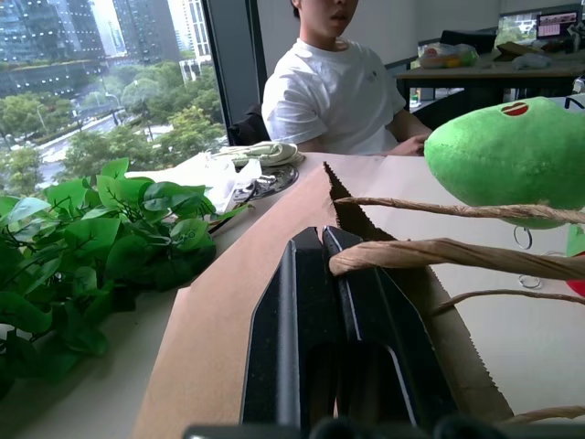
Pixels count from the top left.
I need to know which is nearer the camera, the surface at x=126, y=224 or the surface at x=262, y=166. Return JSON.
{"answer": "surface at x=126, y=224"}
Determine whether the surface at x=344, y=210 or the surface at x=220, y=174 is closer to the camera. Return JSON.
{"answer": "surface at x=344, y=210"}
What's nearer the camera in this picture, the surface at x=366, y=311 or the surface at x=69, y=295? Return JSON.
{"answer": "surface at x=366, y=311"}
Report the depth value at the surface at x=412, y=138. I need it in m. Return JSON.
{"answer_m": 0.905}
